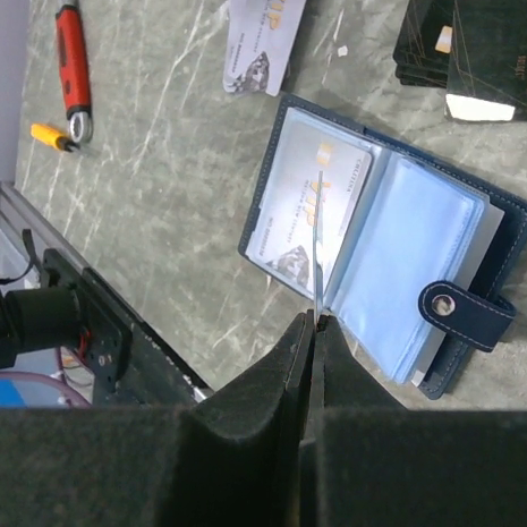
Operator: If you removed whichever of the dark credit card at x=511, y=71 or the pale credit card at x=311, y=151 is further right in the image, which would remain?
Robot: the pale credit card
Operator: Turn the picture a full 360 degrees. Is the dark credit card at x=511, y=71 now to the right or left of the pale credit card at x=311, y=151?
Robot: right
